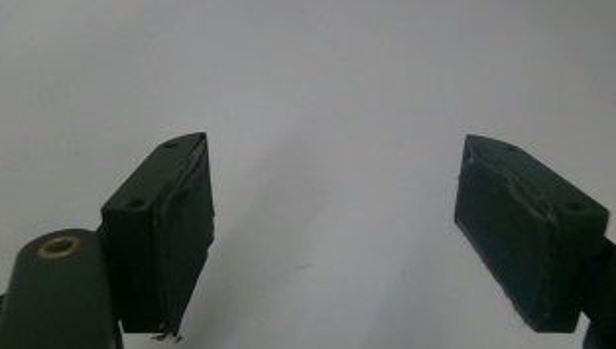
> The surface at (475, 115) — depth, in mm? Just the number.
196
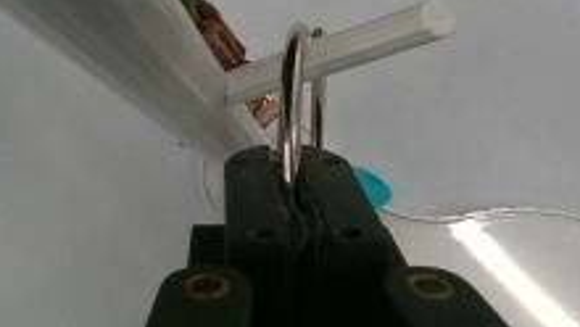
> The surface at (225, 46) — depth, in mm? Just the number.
135
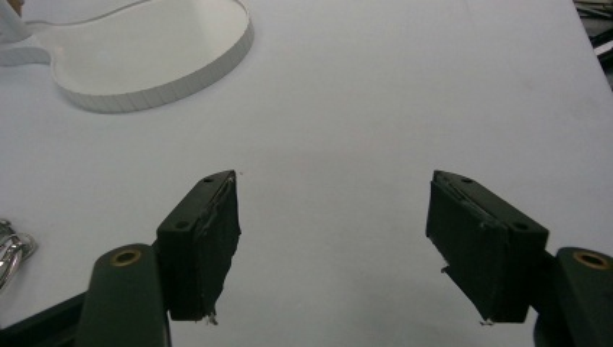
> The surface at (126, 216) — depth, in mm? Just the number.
172
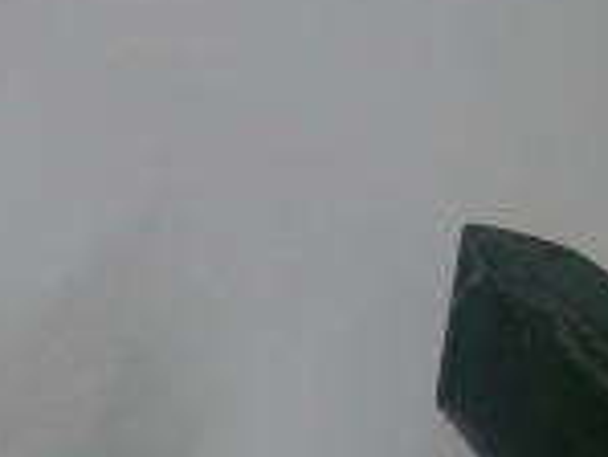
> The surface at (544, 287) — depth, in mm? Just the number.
95
